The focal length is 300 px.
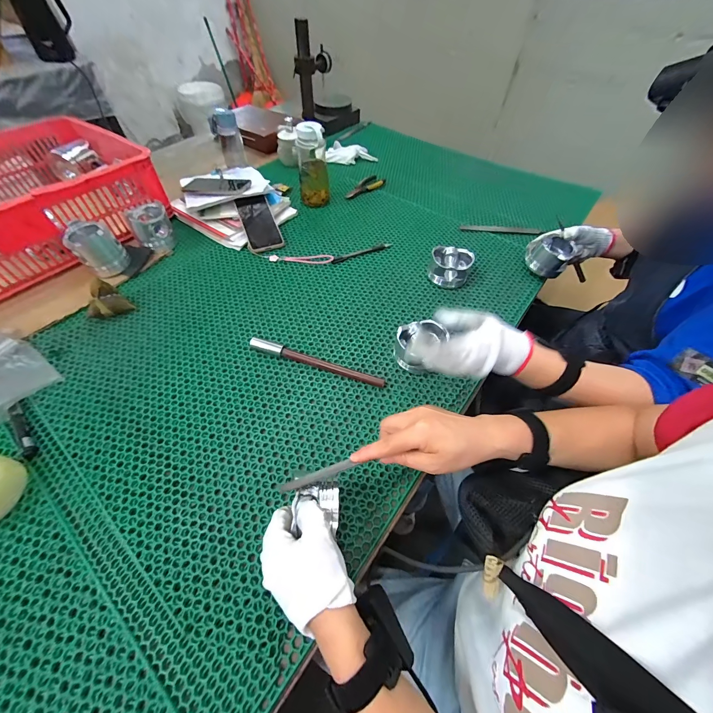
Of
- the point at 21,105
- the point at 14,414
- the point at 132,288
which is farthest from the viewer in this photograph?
the point at 21,105

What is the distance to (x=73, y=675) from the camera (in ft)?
1.005

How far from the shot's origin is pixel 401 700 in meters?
0.251

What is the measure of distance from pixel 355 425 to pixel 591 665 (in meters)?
0.327

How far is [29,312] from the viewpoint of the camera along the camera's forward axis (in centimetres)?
57.7

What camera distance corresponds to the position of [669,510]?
0.628ft

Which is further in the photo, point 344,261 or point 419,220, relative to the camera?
point 419,220

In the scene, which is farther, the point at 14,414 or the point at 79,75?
the point at 79,75

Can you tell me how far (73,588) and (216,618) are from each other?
175 mm

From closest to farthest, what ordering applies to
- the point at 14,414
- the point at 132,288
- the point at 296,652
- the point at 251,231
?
1. the point at 296,652
2. the point at 14,414
3. the point at 132,288
4. the point at 251,231

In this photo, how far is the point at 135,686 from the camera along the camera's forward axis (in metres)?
0.301

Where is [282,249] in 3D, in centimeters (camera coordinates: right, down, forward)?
(-17.3, -24.8, 70.3)

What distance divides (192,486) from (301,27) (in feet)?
3.937

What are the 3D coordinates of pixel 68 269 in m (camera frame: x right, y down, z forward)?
(-0.607, -0.184, 0.639)

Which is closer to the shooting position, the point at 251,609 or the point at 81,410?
the point at 251,609

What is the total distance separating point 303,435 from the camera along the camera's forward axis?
45.3 centimetres

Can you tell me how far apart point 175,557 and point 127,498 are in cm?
10.7

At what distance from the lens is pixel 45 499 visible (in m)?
0.402

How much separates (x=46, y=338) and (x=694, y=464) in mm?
864

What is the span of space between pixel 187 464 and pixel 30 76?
207.5 cm

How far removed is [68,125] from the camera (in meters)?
0.799

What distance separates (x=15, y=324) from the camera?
56.1 cm

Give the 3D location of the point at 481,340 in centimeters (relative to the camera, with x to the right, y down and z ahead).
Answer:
(15.2, -2.0, 36.9)
